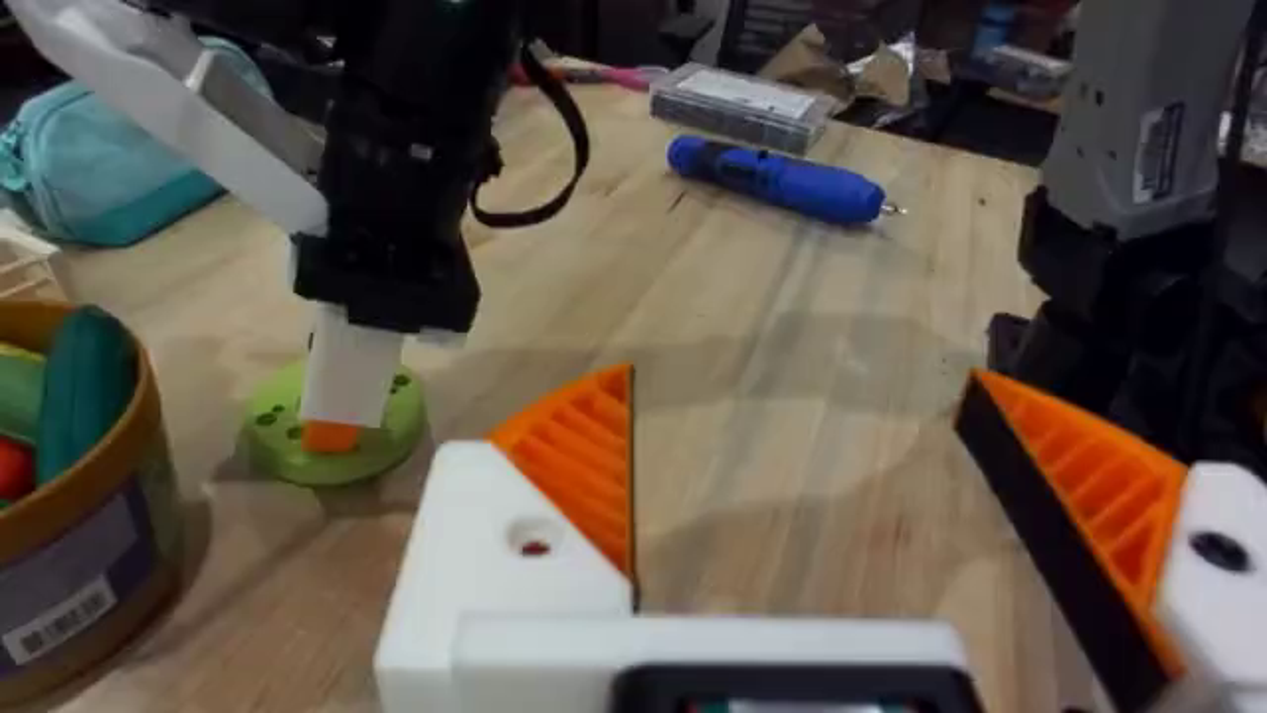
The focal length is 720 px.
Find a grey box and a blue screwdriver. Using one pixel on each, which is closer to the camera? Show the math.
Grey box: pixel (743, 103), depth ≈ 79.8 cm
Blue screwdriver: pixel (777, 181), depth ≈ 65.9 cm
Compare the depths: 65.9 < 79.8
Closer: blue screwdriver
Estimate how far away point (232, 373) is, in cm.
41.5
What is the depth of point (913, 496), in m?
0.397
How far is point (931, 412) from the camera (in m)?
0.456
